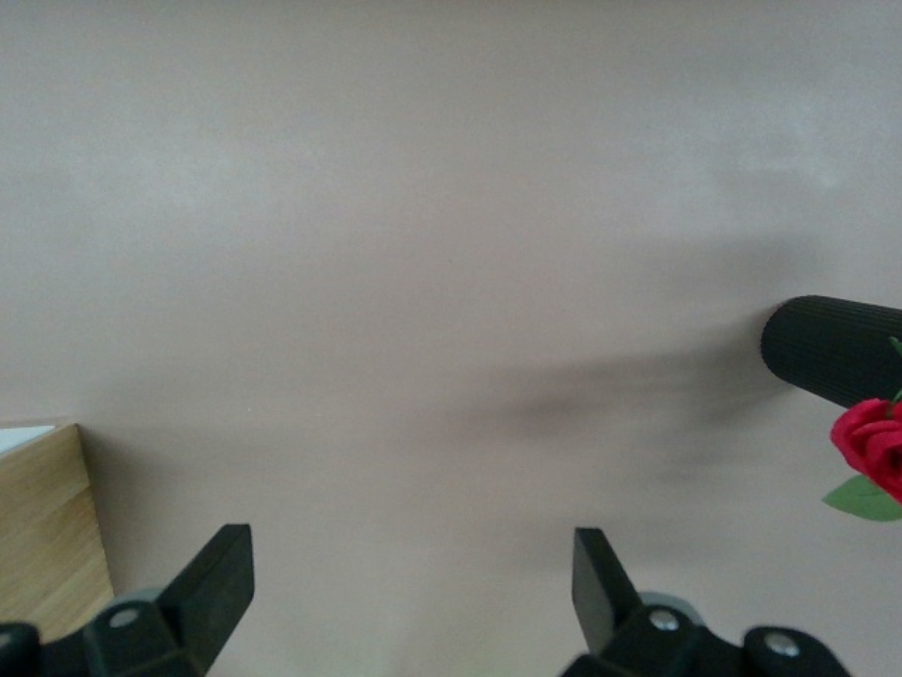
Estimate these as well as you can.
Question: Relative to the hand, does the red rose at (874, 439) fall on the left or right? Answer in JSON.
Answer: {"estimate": "right"}

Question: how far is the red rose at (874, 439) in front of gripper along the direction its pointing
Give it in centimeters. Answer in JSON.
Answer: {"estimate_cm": 6.1}

